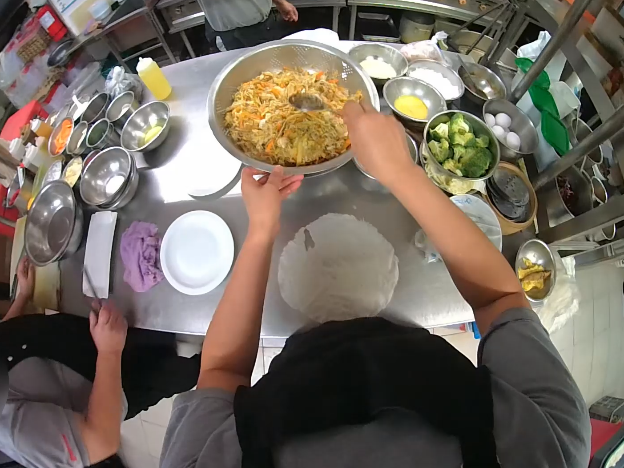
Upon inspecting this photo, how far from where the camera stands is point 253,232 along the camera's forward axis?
388 millimetres

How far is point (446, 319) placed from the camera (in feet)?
1.737

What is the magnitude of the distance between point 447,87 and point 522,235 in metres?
0.460

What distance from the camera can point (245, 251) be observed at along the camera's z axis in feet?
1.248

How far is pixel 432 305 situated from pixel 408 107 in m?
0.478

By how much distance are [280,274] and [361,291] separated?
0.566 feet

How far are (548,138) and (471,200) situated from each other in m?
0.337

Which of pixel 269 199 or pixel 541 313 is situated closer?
pixel 269 199

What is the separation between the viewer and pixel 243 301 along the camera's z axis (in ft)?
1.172

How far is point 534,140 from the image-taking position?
0.533 m

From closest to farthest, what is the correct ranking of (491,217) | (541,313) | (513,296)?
(513,296) < (491,217) < (541,313)

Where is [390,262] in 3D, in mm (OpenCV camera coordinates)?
(167, 61, 565)

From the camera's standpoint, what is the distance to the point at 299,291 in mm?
554

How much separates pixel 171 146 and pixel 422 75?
73.7 centimetres

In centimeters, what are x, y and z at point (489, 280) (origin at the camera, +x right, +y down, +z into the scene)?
(21.9, 5.8, 28.4)

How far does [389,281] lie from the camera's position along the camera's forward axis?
55.4 centimetres

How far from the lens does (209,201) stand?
631 millimetres

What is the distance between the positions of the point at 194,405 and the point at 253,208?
0.933 ft

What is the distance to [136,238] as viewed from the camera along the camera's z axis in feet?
1.927

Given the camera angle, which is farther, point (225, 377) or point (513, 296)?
point (225, 377)

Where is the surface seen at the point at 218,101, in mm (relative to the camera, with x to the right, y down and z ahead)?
(-194, -271, 492)

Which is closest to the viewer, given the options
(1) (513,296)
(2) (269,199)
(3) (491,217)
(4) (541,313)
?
(1) (513,296)
